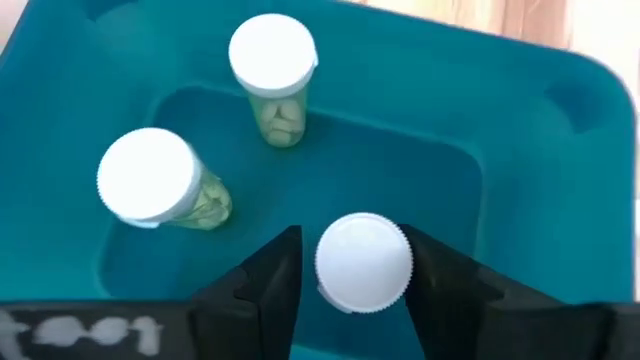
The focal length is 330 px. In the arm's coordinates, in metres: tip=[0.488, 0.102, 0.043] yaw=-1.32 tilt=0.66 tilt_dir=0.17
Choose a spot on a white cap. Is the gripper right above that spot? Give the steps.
White cap: at (363, 253)
Going straight down, the gripper lands at: (352, 239)
Offset right in the image: about -0.001 m
Offset up in the image: about -0.006 m
Image right, in the arm's axes = (cos(yaw), sin(yaw)) = (cos(-1.32), sin(-1.32)) = (0.248, -0.969)
Image up, in the arm's axes = (-sin(yaw), cos(yaw)) = (0.969, 0.248)
Move = offset right * image right + offset up * image up = -0.001 * (0.248, -0.969) + (-0.006) * (0.969, 0.248) = (-0.006, -0.001) m
New position = tip + move = (0.488, 0.102) + (-0.006, -0.001) = (0.482, 0.101) m
Length of the move = sqrt((-0.006)^2 + (-0.001)^2) = 0.006 m
Lined up (within 0.02 m)? 0.006 < 0.02, so yes
